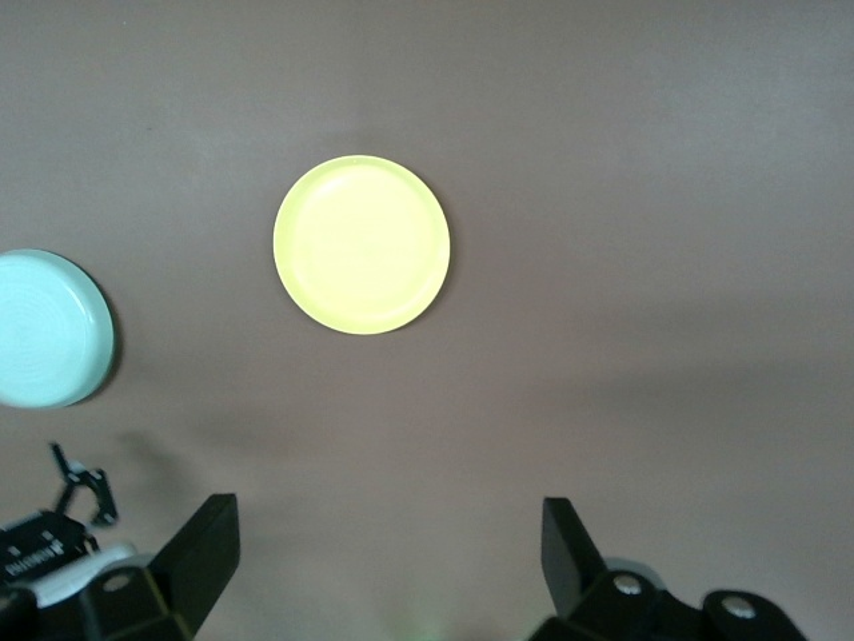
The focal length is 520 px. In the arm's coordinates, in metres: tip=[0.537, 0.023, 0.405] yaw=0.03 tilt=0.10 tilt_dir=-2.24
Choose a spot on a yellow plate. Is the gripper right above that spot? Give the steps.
Yellow plate: at (360, 233)
Where the gripper would land: (439, 306)
Gap right in the image ≈ -0.084 m
Gap up in the image ≈ 0.080 m
Image right, in the arm's axes = (cos(yaw), sin(yaw)) = (cos(0.03), sin(0.03)) = (1.000, 0.030)
Image up, in the arm's axes = (-sin(yaw), cos(yaw)) = (-0.030, 1.000)
Move = gap right * image right + gap up * image up = -0.084 * (1.000, 0.030) + 0.080 * (-0.030, 1.000) = (-0.086, 0.077) m
Target = tip + move = (0.537, 0.023) + (-0.086, 0.077) = (0.451, 0.100) m
Length of the move = sqrt((-0.086)^2 + 0.077^2) = 0.115 m
Lined up (within 0.02 m)? 0.115 >= 0.02, so no
